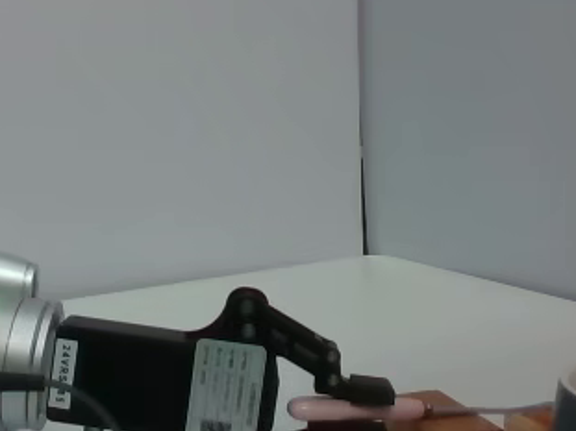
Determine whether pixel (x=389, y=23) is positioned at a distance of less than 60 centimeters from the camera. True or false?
false
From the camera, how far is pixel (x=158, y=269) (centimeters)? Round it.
93
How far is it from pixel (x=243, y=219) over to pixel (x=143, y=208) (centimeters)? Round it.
9
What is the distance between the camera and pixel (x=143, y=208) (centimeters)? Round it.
91
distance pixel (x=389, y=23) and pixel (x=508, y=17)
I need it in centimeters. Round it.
13
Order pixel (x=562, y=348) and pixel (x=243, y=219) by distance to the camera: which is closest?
pixel (x=562, y=348)
